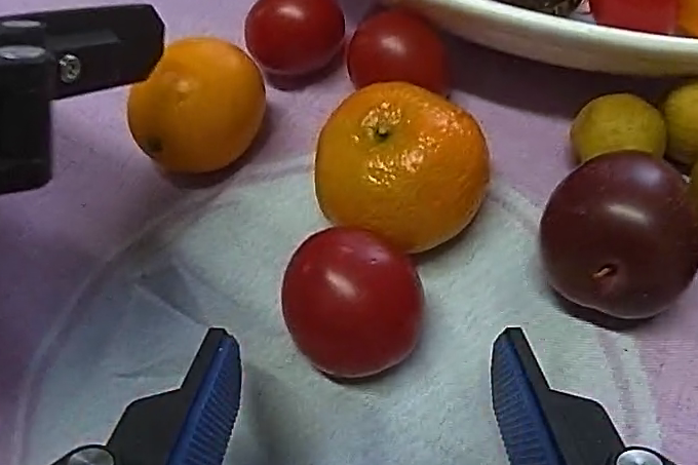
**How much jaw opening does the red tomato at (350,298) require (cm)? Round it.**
The red tomato at (350,298): about 3cm.

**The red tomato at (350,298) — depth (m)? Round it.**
About 0.13m from the camera.

